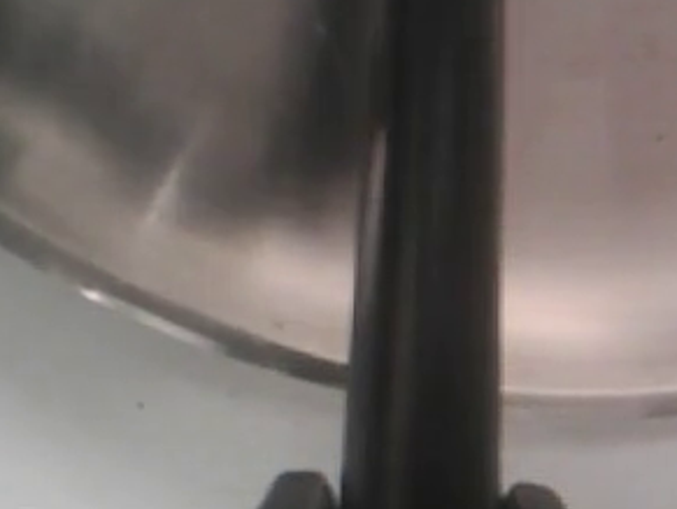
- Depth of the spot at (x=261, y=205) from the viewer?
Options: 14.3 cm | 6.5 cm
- 14.3 cm
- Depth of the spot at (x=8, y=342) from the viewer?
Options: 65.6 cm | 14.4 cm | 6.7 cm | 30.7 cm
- 14.4 cm
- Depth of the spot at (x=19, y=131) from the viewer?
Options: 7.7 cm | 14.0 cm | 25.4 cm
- 14.0 cm
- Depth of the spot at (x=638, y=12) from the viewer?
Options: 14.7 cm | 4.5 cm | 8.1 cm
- 14.7 cm
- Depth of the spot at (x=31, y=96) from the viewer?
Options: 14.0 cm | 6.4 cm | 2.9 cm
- 14.0 cm
